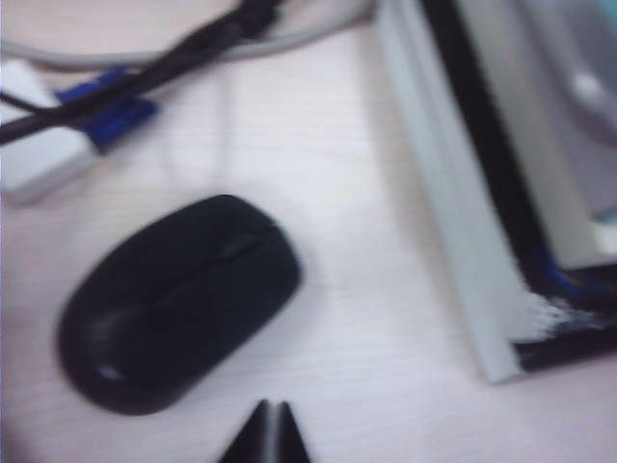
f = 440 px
[INFO] side offset the mouse: 1.6 inches to the left
